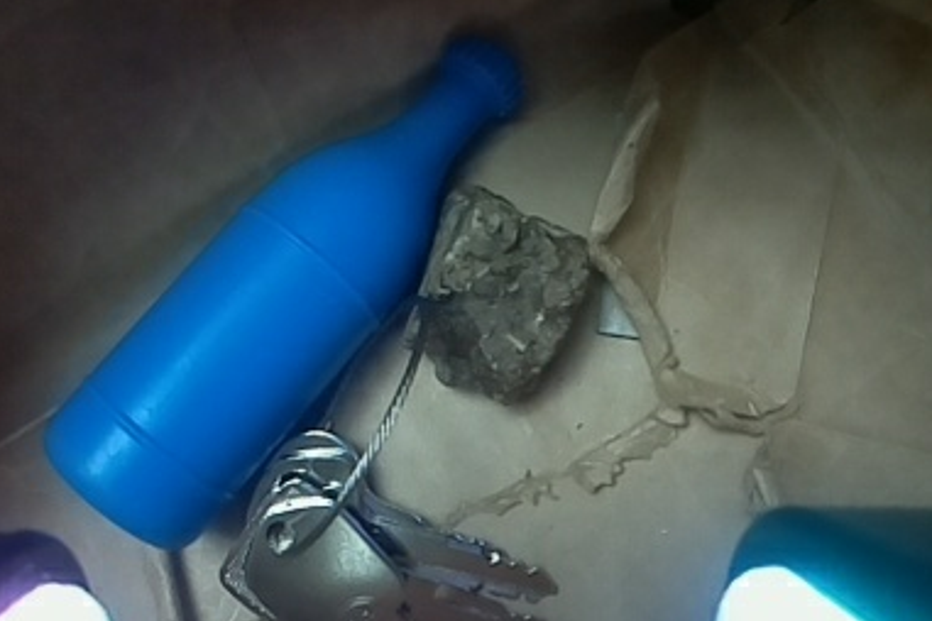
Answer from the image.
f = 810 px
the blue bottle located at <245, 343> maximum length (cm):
11
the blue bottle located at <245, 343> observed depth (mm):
135
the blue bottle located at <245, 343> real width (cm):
3
